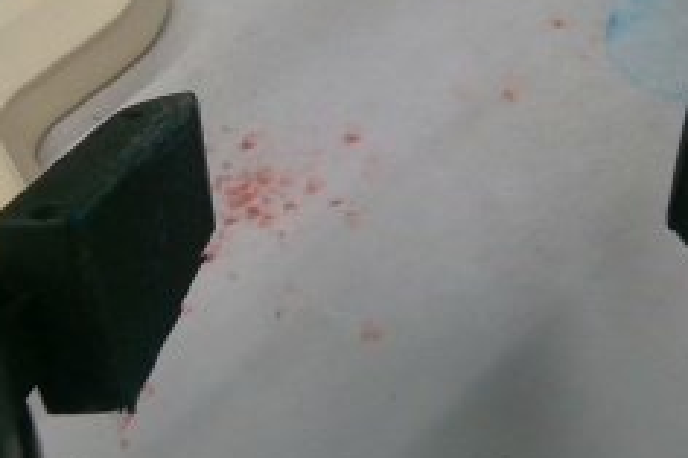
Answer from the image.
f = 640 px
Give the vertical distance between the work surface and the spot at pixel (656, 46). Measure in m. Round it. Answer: 0.00
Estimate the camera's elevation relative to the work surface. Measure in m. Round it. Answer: 0.14
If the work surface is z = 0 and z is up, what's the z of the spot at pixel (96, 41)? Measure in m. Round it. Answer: 0.02
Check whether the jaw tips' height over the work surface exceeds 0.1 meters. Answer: no
